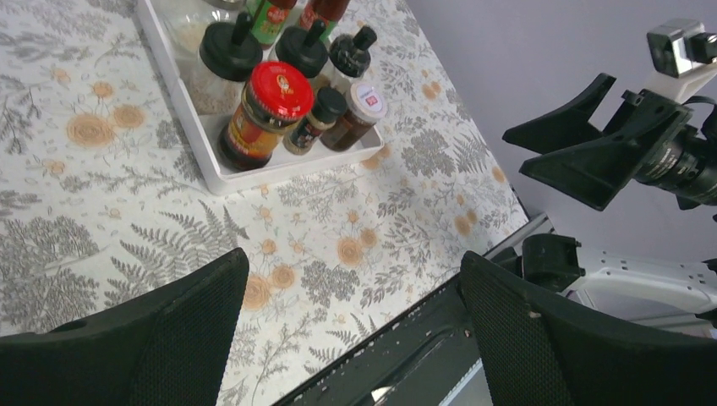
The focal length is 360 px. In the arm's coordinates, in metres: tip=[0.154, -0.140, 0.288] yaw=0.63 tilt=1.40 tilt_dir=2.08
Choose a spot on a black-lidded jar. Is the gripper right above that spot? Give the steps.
Black-lidded jar: pixel (330, 105)
Where the gripper would land: (203, 338)
Error right in the picture ≈ 0.071 m
Error up in the picture ≈ 0.255 m
Picture right, in the arm's axes = (cos(yaw), sin(yaw)) = (cos(0.63), sin(0.63)) = (0.808, 0.589)
Picture up, in the arm's axes = (-sin(yaw), cos(yaw)) = (-0.589, 0.808)
Move = error right · picture right + error up · picture up = 0.071 · (0.808, 0.589) + 0.255 · (-0.589, 0.808) = (-0.093, 0.248) m
New position = tip + move = (0.154, -0.140) + (-0.093, 0.248) = (0.061, 0.108) m
Distance to move = √((-0.093)² + 0.248²) = 0.265 m
Lined up (within 0.02 m)? 0.265 ≥ 0.02, so no
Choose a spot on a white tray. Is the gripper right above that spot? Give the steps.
White tray: pixel (287, 165)
Where the gripper would land: (203, 338)
Error right in the picture ≈ 0.051 m
Error up in the picture ≈ 0.201 m
Picture right, in the arm's axes = (cos(yaw), sin(yaw)) = (cos(0.63), sin(0.63)) = (0.808, 0.589)
Picture up, in the arm's axes = (-sin(yaw), cos(yaw)) = (-0.589, 0.808)
Move = error right · picture right + error up · picture up = 0.051 · (0.808, 0.589) + 0.201 · (-0.589, 0.808) = (-0.077, 0.192) m
New position = tip + move = (0.154, -0.140) + (-0.077, 0.192) = (0.077, 0.052) m
Distance to move = √((-0.077)² + 0.192²) = 0.207 m
Lined up (within 0.02 m)? 0.207 ≥ 0.02, so no
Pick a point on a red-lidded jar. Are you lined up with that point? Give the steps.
Red-lidded jar: pixel (277, 95)
Where the gripper would land: (203, 338)
Error right in the picture ≈ -0.001 m
Error up in the picture ≈ 0.206 m
Picture right, in the arm's axes = (cos(yaw), sin(yaw)) = (cos(0.63), sin(0.63)) = (0.808, 0.589)
Picture up, in the arm's axes = (-sin(yaw), cos(yaw)) = (-0.589, 0.808)
Move = error right · picture right + error up · picture up = -0.001 · (0.808, 0.589) + 0.206 · (-0.589, 0.808) = (-0.122, 0.166) m
New position = tip + move = (0.154, -0.140) + (-0.122, 0.166) = (0.032, 0.026) m
Distance to move = √((-0.122)² + 0.166²) = 0.206 m
Lined up (within 0.02 m)? 0.206 ≥ 0.02, so no
